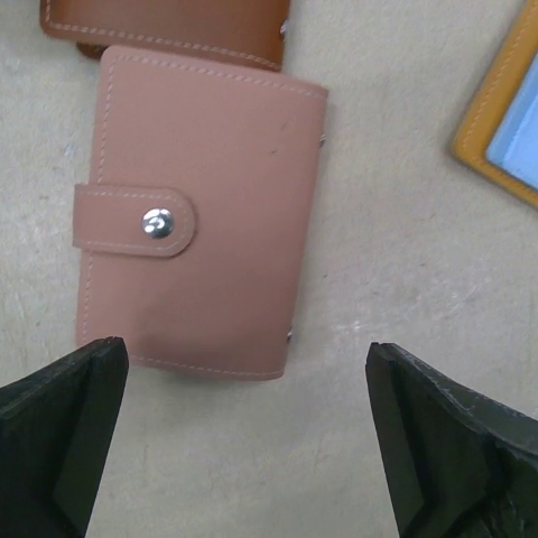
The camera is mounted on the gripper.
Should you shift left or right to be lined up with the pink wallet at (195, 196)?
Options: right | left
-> left
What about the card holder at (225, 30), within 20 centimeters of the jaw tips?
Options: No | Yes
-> Yes
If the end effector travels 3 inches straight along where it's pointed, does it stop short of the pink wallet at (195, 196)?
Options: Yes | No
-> No
